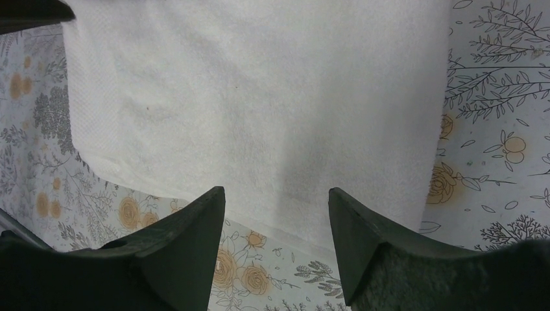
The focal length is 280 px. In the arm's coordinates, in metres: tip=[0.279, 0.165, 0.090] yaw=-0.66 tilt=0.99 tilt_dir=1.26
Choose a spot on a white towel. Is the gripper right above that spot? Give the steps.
White towel: at (268, 98)
Where the gripper would land: (318, 183)
Gap right in the image ≈ -0.042 m
Gap up in the image ≈ 0.067 m
Image right, in the arm's axes = (cos(yaw), sin(yaw)) = (cos(-0.66), sin(-0.66)) = (0.790, -0.613)
Image up, in the arm's axes = (-sin(yaw), cos(yaw)) = (0.613, 0.790)
Move = gap right * image right + gap up * image up = -0.042 * (0.790, -0.613) + 0.067 * (0.613, 0.790) = (0.008, 0.079) m
New position = tip + move = (0.279, 0.165) + (0.008, 0.079) = (0.287, 0.244) m
Length of the move = sqrt(0.008^2 + 0.079^2) = 0.079 m
Lined up (within 0.02 m)? 0.079 >= 0.02, so no
